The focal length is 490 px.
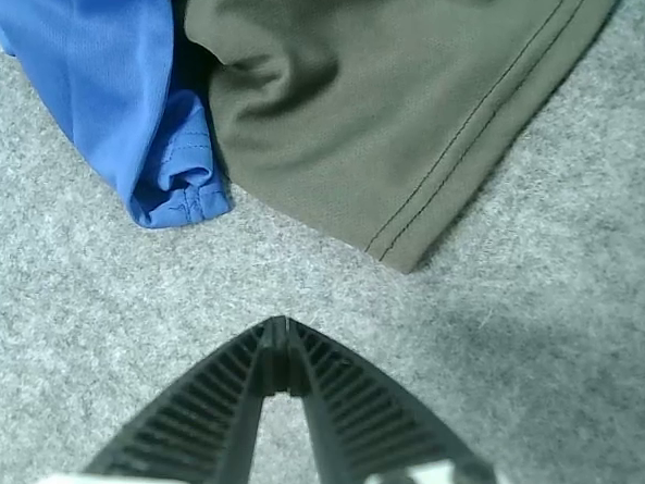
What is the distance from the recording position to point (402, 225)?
7.44 inches

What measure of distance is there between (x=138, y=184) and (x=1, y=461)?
5.71 inches

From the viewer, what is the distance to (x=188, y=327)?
218 mm

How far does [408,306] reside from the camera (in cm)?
19.6

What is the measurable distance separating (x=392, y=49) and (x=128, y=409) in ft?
0.632

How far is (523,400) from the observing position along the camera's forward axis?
0.179 meters

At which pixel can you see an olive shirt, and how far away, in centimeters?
(384, 104), 20.5 centimeters

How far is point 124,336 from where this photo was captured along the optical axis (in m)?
0.224

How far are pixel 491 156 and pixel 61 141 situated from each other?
0.211m

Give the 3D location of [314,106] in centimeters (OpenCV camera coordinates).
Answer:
(-0.3, -6.0, 21.7)

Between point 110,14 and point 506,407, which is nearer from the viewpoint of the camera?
point 506,407

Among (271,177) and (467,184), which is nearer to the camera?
(467,184)

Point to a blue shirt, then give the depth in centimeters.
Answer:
(100, 73), 21.2 centimeters

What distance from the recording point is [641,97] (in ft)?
0.628

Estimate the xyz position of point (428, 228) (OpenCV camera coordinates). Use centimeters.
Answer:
(4.0, -0.5, 18.8)

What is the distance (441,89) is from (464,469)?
0.516ft

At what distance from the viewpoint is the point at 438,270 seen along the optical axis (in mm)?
197

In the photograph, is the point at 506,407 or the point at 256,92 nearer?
the point at 506,407

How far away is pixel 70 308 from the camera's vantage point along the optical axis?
233 millimetres
